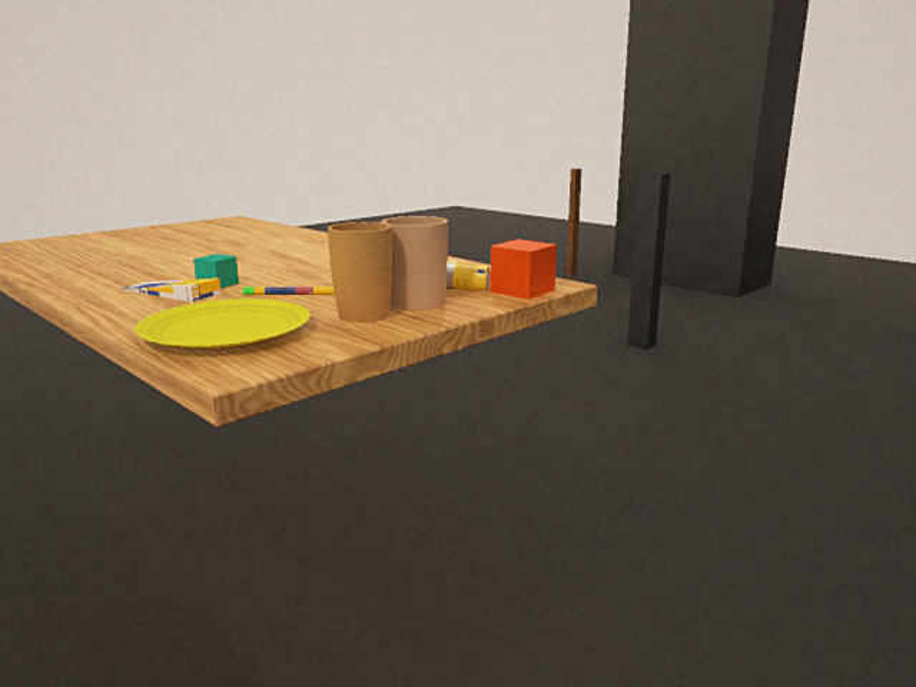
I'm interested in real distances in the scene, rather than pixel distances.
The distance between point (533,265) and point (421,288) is 15.0 centimetres.
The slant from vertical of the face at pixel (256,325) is 90 degrees.
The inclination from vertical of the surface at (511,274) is 0 degrees.
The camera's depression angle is 18 degrees.
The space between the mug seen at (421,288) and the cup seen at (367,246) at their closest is 0.6 centimetres.
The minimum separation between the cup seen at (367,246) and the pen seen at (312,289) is 7.4 centimetres.
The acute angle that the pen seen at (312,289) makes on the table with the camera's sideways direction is 0 degrees.
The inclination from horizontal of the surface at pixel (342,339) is 0 degrees.
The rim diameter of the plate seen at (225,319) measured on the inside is 17.1 centimetres.
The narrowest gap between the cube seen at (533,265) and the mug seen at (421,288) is 6.9 centimetres.
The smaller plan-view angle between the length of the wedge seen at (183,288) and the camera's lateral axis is 29 degrees.
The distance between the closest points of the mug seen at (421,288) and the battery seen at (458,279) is 3.0 centimetres.
